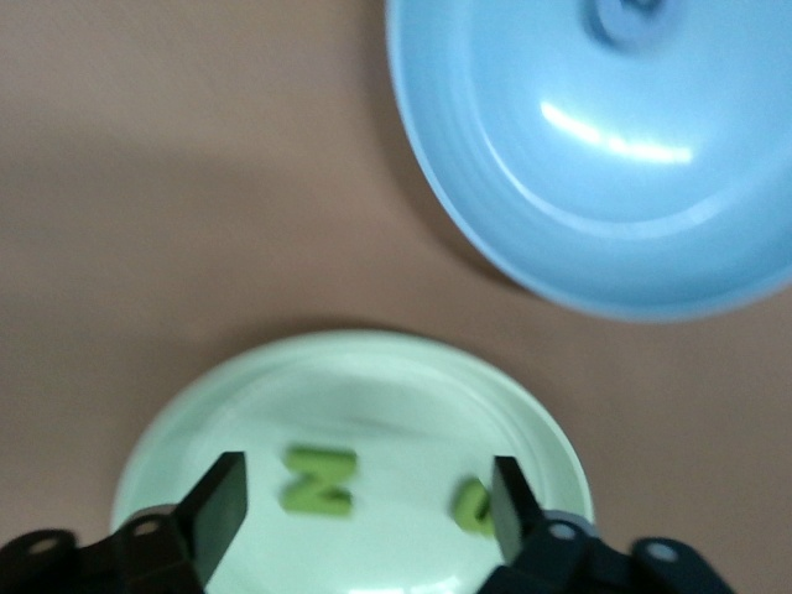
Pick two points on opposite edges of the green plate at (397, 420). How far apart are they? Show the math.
Physical size ≈ 18.1 cm
Edge pixels: (129, 462), (578, 462)
Size in pixels = 578 - 129 = 449 px
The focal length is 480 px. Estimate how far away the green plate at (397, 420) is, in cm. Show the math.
Distance from the camera = focal length × physical size / size in pixels = 480 × 18.1 / 449 = 19.3 cm
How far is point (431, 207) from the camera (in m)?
0.185
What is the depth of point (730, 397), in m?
0.215
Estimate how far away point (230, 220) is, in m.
0.182
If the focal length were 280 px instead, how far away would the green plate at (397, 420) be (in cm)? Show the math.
Distance from the camera = focal length × physical size / size in pixels = 280 × 18.1 / 449 = 11.3 cm
